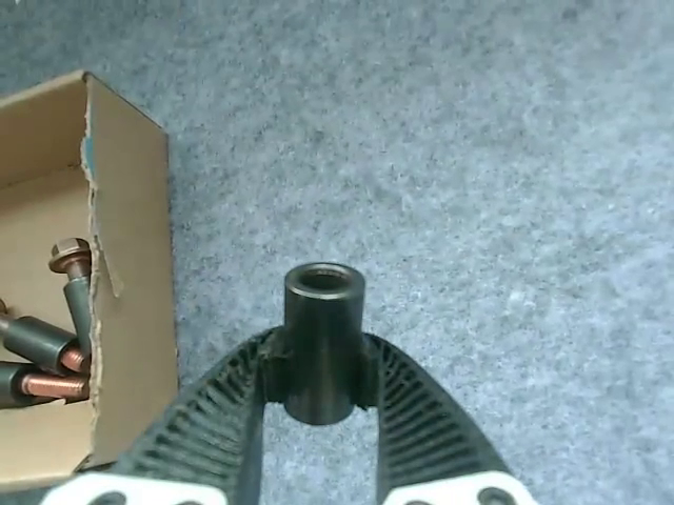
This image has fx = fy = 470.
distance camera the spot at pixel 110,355 16.6 centimetres
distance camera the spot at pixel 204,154 22.9 centimetres
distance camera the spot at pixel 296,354 11.1 centimetres
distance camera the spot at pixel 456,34 20.5 centimetres
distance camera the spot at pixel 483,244 18.0 centimetres
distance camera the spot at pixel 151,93 24.9 centimetres
